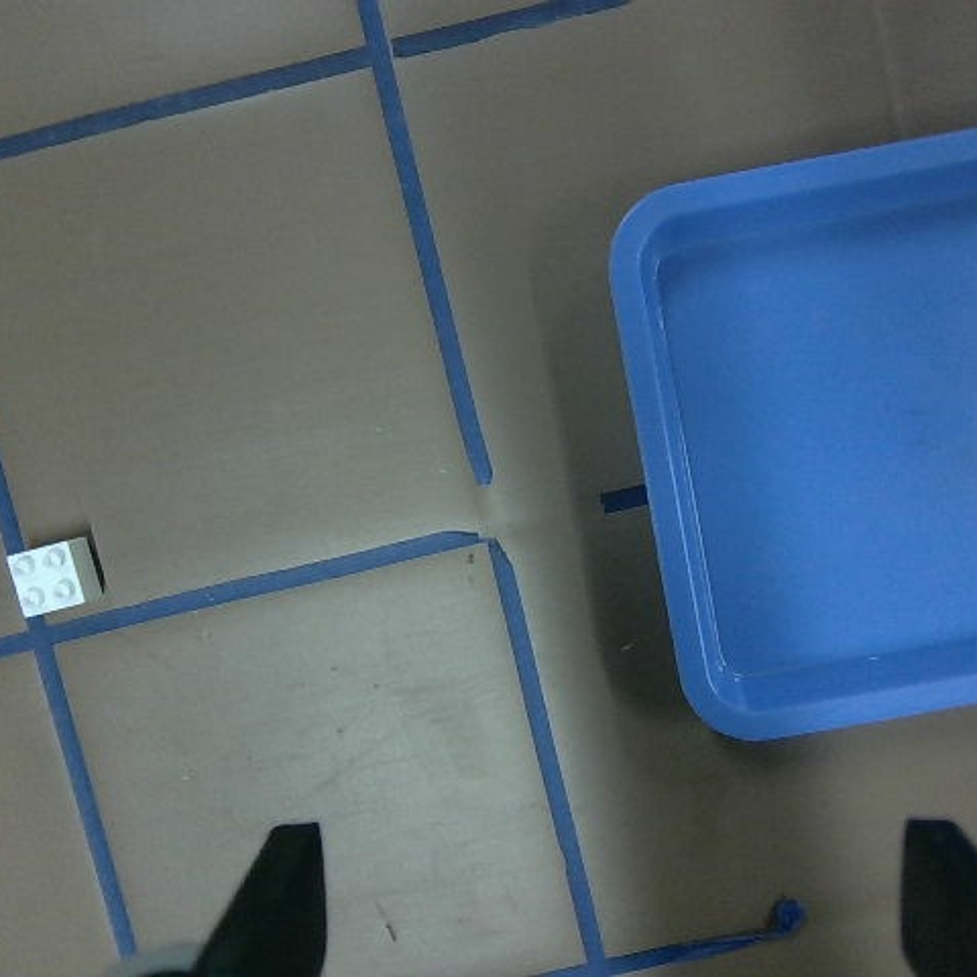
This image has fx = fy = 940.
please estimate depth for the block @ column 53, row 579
About 48.4 centimeters.
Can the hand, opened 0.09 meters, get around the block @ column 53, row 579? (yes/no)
Yes.
